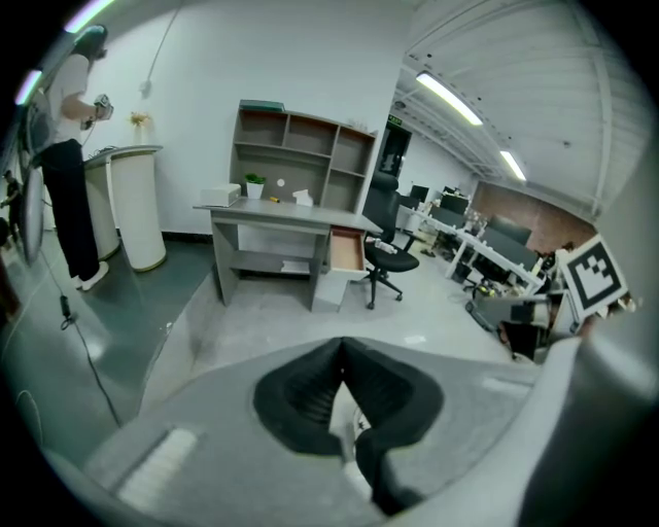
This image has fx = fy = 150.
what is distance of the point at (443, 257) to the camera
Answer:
300 centimeters.
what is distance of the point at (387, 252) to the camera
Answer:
132 centimeters.
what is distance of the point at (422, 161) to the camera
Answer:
310 centimeters.
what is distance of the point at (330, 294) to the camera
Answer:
110 centimeters.
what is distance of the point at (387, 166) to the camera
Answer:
342 centimeters.
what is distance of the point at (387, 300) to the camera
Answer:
143 centimeters.
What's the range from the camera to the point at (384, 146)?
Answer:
335 centimeters.
